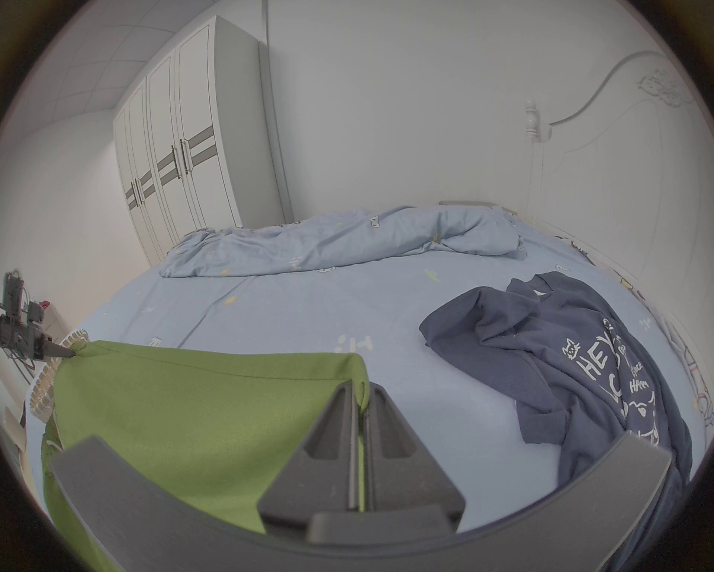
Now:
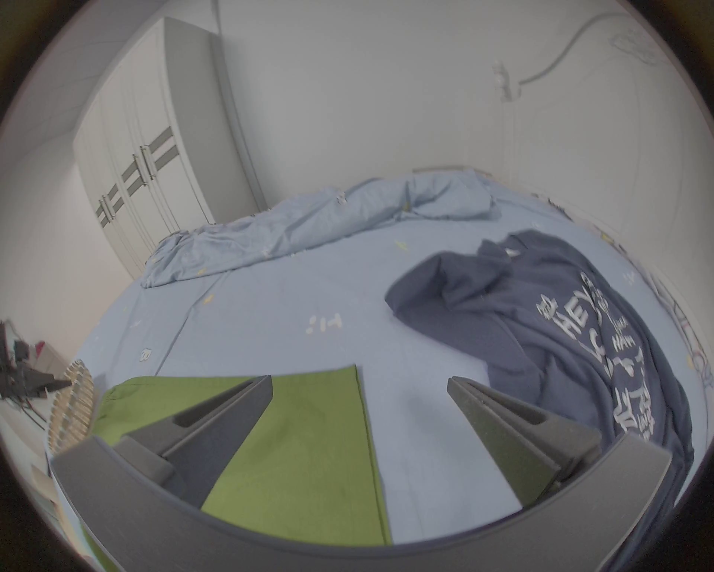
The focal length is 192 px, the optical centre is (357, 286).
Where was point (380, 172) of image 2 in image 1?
[408, 200]
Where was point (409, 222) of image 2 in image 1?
[438, 253]
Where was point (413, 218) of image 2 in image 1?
[442, 250]
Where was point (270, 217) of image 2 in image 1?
[301, 230]
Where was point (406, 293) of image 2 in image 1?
[443, 324]
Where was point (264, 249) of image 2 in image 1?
[293, 260]
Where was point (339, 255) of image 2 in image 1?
[369, 277]
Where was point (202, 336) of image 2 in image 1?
[220, 337]
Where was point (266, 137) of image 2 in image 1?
[302, 152]
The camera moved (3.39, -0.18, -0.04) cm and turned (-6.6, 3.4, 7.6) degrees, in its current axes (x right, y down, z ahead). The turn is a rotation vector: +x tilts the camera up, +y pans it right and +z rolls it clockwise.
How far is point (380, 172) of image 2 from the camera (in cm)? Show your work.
Same point in image 1: (408, 200)
Lens distortion: too large to triangulate
Depth ≈ 119.4 cm
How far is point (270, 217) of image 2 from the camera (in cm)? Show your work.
Same point in image 1: (301, 230)
Lens distortion: small
Corrected for the turn = (301, 230) rotated by (6.6, -3.4, -7.6) degrees = (277, 213)
Shift in x = 277 - 270 = 7 px, too small to triangulate
Depth ≈ 55.5 cm
